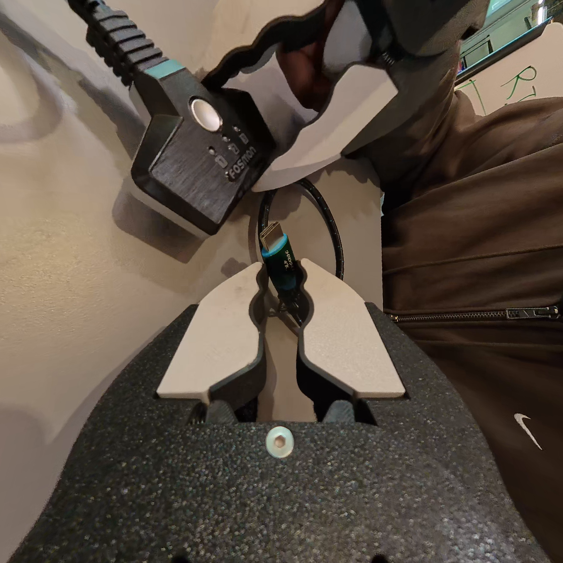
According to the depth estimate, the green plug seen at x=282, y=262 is 12.6 cm from the camera.
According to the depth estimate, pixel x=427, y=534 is 3.8 cm from the camera.
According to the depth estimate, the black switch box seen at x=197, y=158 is 10.4 cm from the camera.
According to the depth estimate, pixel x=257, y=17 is 10.8 cm from the camera.
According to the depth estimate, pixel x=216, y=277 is 13.9 cm from the camera.
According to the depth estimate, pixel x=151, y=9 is 13.5 cm from the camera.
